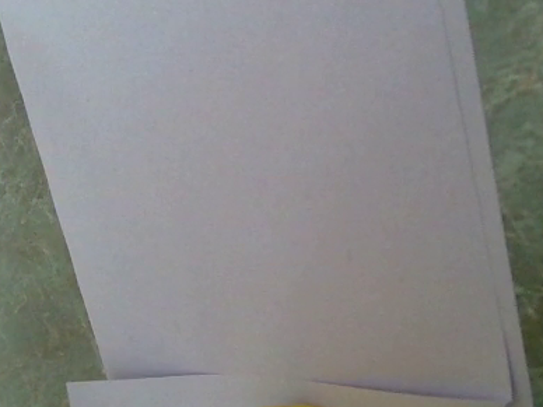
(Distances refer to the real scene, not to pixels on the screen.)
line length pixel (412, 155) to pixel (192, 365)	6.5 centimetres
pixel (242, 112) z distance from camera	8.4 centimetres
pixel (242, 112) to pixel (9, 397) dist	16.3 centimetres
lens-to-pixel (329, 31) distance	7.1 centimetres
